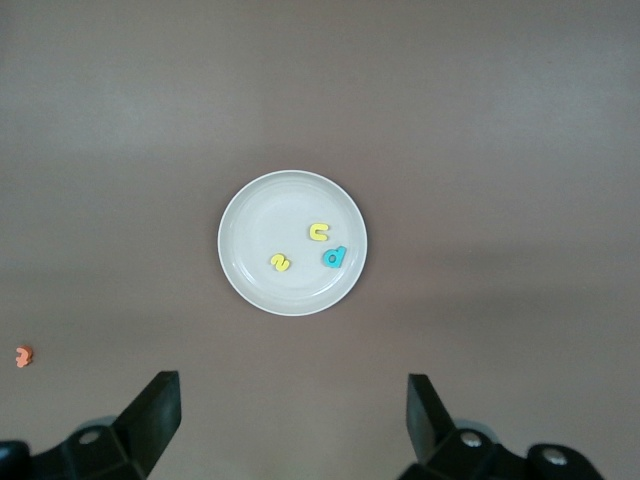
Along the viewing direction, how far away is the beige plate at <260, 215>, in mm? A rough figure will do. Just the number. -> 527
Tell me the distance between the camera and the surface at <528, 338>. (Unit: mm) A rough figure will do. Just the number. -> 568
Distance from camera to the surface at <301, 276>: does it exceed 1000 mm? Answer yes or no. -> No
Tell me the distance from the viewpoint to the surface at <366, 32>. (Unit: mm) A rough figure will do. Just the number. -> 489
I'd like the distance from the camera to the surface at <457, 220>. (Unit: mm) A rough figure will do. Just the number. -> 534
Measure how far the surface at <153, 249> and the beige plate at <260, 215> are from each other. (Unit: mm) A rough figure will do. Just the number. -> 160
